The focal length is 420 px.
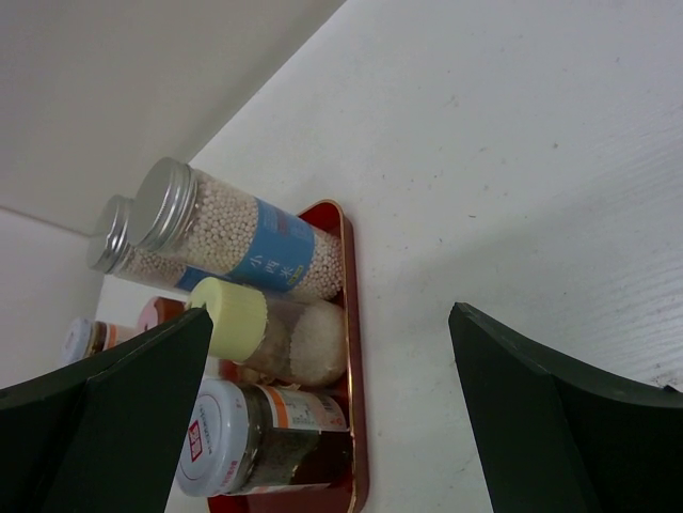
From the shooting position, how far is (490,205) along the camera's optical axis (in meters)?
0.260

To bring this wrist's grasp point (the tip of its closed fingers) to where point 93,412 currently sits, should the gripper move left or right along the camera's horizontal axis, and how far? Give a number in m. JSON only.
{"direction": "left", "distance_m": 0.043}

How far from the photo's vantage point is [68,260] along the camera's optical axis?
2.759 feet

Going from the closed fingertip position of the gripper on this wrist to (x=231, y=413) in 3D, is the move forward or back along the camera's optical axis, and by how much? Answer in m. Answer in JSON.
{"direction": "forward", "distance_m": 0.072}

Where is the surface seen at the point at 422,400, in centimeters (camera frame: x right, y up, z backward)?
(4.7, -8.4, -25.1)

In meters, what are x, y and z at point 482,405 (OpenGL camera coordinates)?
(0.038, -0.040, -0.115)

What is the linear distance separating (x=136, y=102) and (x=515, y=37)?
52.8 centimetres

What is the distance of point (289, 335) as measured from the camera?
267 mm

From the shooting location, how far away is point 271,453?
228 mm

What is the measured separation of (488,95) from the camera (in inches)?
11.36

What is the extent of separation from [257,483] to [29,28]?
1.896 ft

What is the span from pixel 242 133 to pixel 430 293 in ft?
1.306

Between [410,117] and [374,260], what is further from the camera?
[410,117]

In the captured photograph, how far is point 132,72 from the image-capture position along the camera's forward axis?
558 millimetres

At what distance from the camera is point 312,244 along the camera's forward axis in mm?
302

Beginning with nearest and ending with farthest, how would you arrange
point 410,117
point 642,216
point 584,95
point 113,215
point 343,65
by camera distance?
point 642,216 < point 584,95 < point 113,215 < point 410,117 < point 343,65

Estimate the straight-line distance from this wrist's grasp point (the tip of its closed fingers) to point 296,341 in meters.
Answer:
0.127

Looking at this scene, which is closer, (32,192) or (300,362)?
(300,362)

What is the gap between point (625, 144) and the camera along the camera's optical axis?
0.704 ft

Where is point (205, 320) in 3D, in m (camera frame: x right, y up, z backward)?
(-0.047, -0.020, -0.144)

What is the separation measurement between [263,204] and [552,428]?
23.8cm

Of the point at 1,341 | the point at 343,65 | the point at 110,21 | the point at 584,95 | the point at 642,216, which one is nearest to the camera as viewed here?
the point at 642,216

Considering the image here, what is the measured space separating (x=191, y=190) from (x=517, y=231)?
19.0 centimetres

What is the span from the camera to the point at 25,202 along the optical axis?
760 mm

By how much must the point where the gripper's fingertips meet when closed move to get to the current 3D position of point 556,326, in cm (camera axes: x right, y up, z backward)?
(11.3, -1.4, -6.2)

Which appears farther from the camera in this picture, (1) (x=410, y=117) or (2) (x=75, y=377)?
(1) (x=410, y=117)

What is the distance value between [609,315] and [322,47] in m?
0.420
